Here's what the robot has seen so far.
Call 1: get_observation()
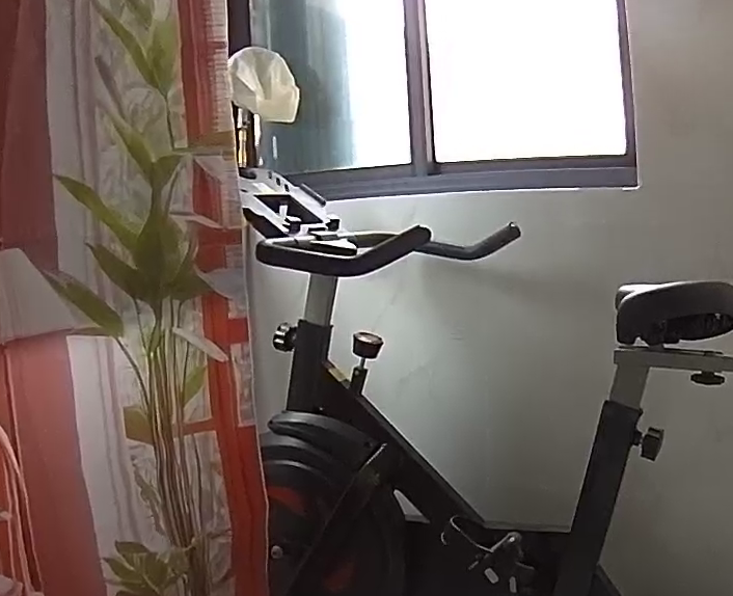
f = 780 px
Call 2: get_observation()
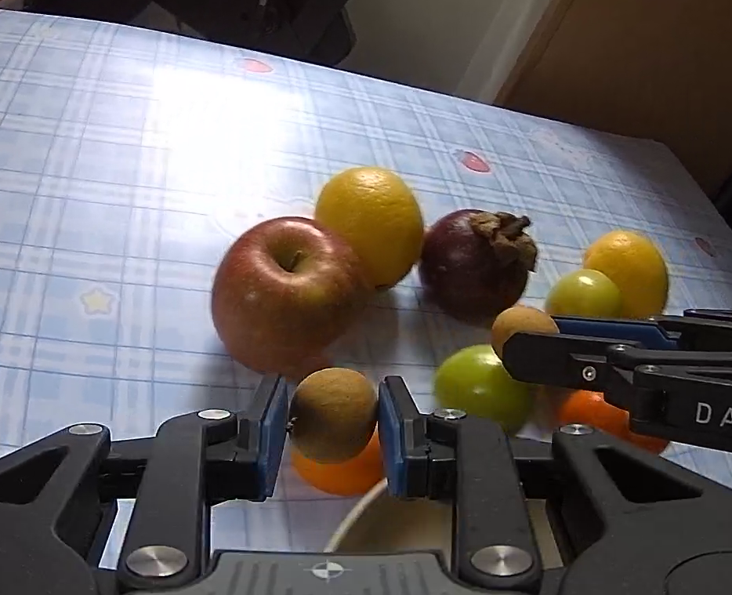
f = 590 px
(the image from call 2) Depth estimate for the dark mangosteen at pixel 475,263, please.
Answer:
0.28 metres
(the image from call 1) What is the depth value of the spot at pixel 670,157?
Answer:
1.32 metres
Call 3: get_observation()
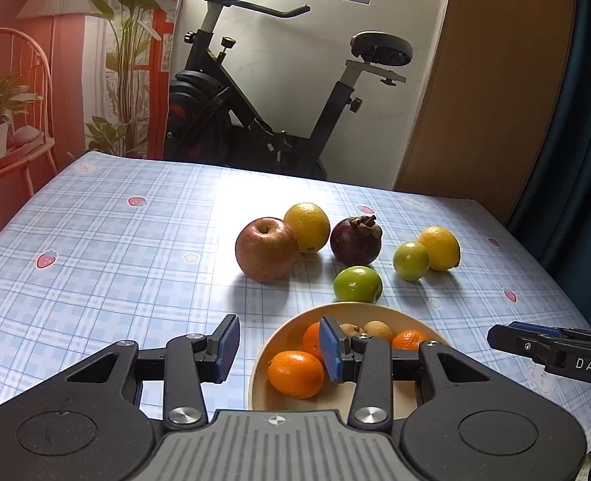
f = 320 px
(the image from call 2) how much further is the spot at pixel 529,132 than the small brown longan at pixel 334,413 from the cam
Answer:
0.36 metres
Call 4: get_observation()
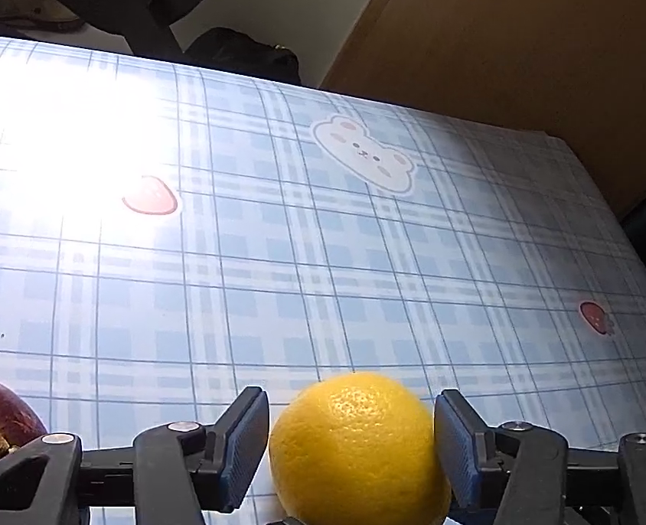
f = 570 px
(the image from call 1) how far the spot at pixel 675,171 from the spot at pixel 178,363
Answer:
0.92 metres
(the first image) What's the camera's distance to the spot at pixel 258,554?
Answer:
1.29 metres
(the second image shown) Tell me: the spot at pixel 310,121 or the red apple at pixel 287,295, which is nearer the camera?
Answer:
the red apple at pixel 287,295
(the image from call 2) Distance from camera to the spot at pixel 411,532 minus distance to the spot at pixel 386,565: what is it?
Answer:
0.14 metres
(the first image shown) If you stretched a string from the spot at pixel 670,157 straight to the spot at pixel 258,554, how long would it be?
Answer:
1.03 metres
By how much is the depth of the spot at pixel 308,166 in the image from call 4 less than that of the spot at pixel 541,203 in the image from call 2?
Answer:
0.13 metres
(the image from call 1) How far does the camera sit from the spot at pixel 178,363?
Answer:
1.13 metres
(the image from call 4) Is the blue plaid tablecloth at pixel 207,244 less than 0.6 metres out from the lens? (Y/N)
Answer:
Y
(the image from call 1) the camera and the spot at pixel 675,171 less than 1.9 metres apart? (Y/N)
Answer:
Y
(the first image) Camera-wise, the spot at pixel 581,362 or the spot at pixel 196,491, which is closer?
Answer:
the spot at pixel 196,491
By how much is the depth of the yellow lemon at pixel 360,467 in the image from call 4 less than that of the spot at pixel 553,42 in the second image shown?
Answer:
0.45 metres
